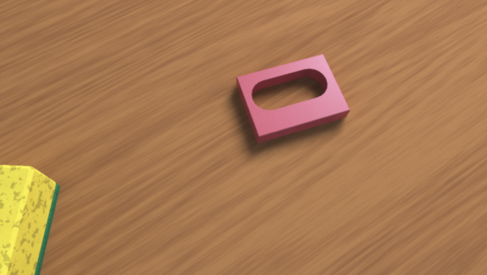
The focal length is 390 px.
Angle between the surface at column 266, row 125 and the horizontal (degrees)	0
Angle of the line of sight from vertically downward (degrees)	23
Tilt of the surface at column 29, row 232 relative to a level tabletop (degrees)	90
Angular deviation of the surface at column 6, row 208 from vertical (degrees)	90
